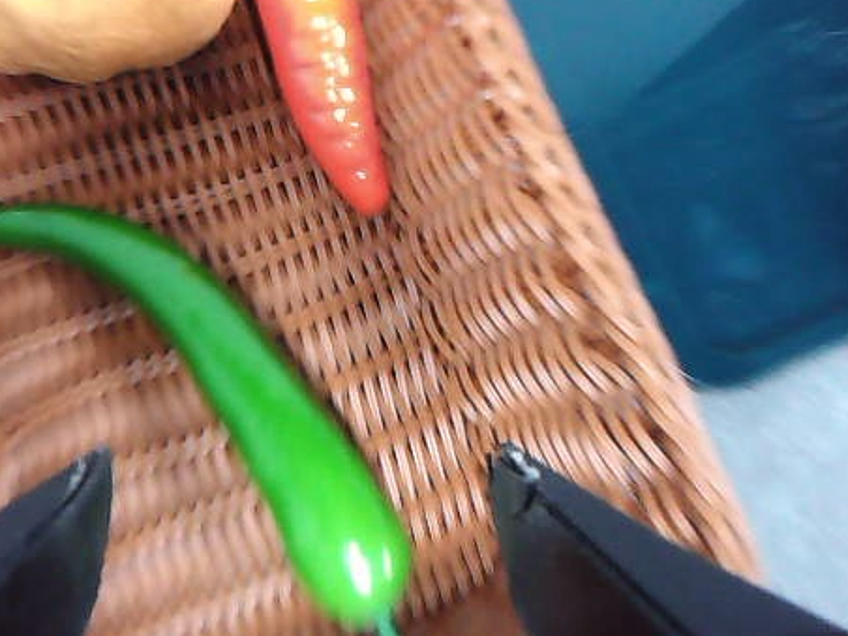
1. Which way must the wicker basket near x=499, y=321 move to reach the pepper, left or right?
left
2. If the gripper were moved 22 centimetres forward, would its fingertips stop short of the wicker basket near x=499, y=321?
no
